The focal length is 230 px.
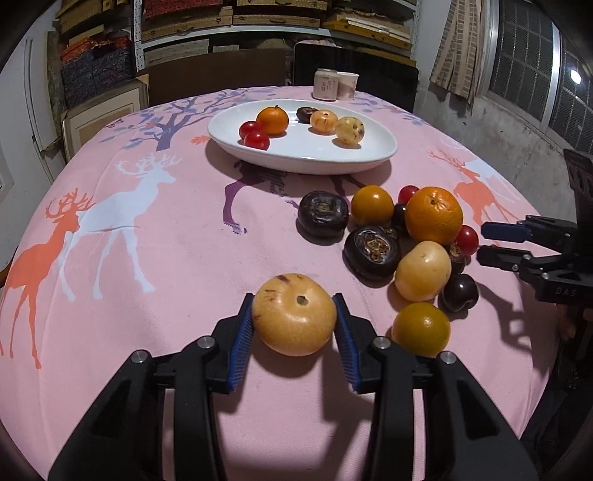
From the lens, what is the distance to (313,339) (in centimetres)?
9.3

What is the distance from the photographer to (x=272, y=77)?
1.11 meters

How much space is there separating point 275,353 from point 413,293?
9.1 cm

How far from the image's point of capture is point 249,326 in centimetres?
9.8

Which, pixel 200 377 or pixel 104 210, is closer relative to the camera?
pixel 200 377

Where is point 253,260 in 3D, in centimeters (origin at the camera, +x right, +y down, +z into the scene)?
(-2.8, 1.2, 16.1)

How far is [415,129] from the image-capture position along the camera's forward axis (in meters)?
0.42

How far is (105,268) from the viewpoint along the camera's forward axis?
137mm

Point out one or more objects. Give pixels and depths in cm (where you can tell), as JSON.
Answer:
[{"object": "paper cup", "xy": [347, 86], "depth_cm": 50.7}, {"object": "yellow fruit", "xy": [423, 271], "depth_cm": 12.3}, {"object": "white plate", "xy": [371, 155]}, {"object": "can", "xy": [325, 84], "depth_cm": 48.2}, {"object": "tan round fruit", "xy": [295, 315], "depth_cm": 9.5}]

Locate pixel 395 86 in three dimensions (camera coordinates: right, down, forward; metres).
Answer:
(0.748, -1.160, 1.253)

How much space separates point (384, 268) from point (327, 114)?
26.5cm

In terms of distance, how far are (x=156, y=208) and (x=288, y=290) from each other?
166 millimetres

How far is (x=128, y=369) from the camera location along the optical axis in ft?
0.17

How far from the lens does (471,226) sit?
209 mm

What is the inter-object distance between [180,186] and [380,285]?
21.5cm

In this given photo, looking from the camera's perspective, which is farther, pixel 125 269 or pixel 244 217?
pixel 244 217

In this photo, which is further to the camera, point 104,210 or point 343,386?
point 104,210

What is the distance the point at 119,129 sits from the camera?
36.9 centimetres
